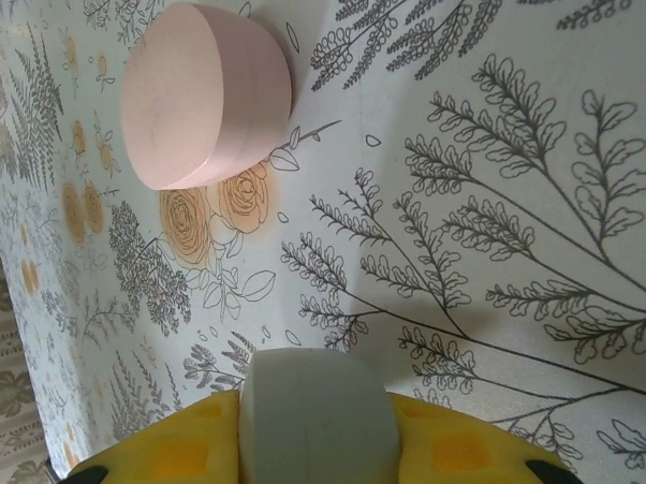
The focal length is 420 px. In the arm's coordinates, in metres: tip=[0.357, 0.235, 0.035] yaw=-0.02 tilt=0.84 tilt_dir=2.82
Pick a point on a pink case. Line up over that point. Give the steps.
Pink case: pixel (207, 96)
Where the gripper would land: (375, 382)
Gap right in the picture ~ -0.027 m
Gap up in the picture ~ 0.070 m
Picture right, in the arm's axes = (cos(yaw), sin(yaw)) = (cos(-0.02), sin(-0.02)) = (1.000, -0.020)
Picture up, in the arm's axes = (-sin(yaw), cos(yaw)) = (0.020, 1.000)
Move = gap right * picture right + gap up * picture up = -0.027 * (1.000, -0.020) + 0.070 * (0.020, 1.000) = (-0.026, 0.071) m
New position = tip + move = (0.357, 0.235) + (-0.026, 0.071) = (0.331, 0.306) m
Length of the move = sqrt((-0.026)**2 + 0.071**2) = 0.076 m
Lined up already (within 0.02 m)? 0.076 >= 0.02, so no
